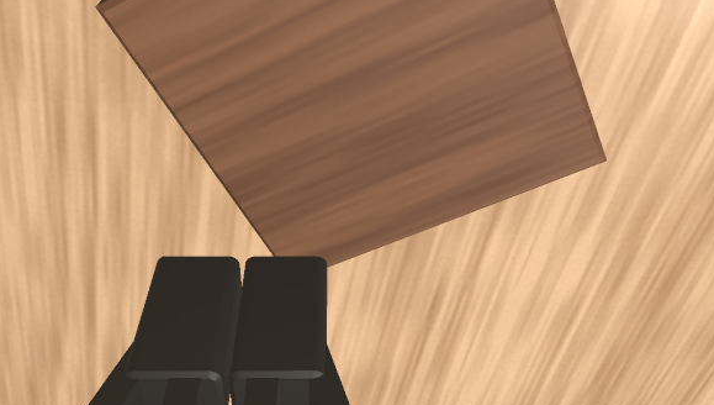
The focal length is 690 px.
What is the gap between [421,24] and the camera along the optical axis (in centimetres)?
7.8

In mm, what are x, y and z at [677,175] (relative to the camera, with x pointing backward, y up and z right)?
(-124, 5, 57)

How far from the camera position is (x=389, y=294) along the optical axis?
14.0 centimetres

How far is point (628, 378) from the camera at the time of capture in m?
0.155

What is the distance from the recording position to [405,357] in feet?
0.494

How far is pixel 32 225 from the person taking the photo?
129 mm

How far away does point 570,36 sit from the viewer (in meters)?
0.109

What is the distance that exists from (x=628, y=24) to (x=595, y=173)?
2.8 cm

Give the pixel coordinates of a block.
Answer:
(359,62)

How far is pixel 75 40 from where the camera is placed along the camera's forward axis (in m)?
0.108

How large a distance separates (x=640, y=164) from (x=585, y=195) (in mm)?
11

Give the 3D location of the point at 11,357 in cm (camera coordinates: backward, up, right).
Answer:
(-14.9, -3.3, -7.4)

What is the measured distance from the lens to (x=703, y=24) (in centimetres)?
10.8
